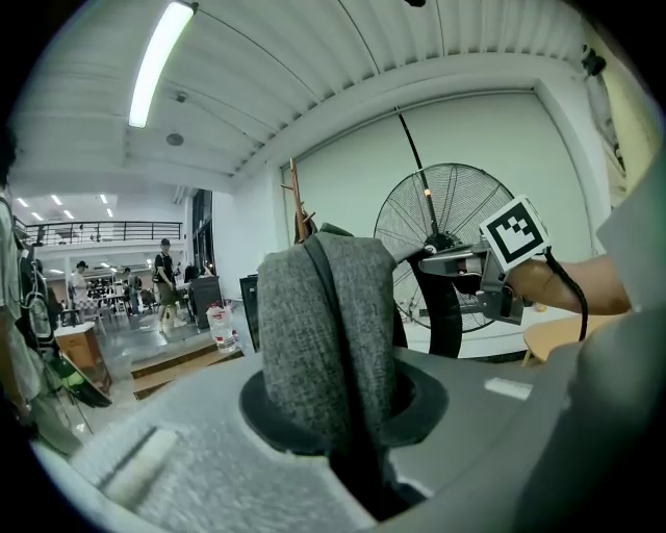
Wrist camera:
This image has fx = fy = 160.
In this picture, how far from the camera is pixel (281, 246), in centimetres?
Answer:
approximately 204.4 centimetres
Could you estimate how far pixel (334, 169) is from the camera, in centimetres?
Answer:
approximately 170.2 centimetres
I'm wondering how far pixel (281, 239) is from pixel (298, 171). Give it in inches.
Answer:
approximately 39.4 inches
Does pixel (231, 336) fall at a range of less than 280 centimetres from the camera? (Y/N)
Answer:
Y
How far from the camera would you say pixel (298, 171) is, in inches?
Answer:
approximately 78.4 inches
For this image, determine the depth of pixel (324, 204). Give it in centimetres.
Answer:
approximately 182.7 centimetres
